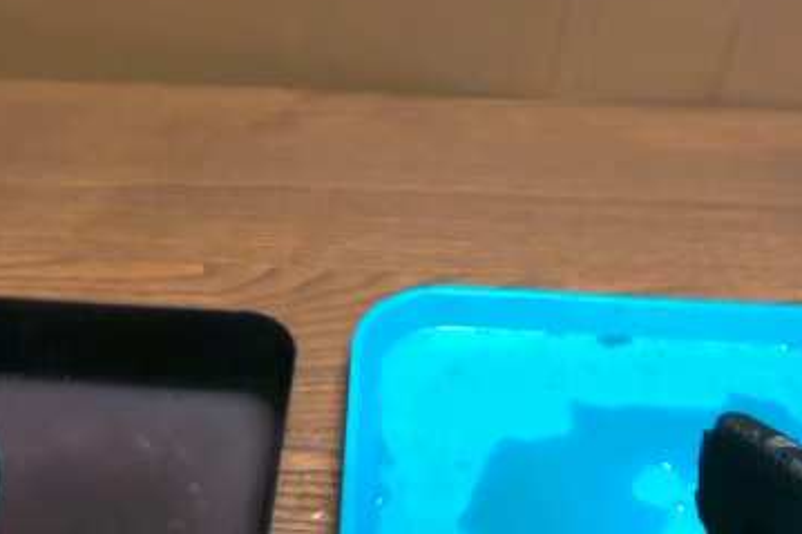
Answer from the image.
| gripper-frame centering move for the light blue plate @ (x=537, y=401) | 8 cm right; 15 cm down |
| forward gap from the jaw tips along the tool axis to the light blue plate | 17 cm |
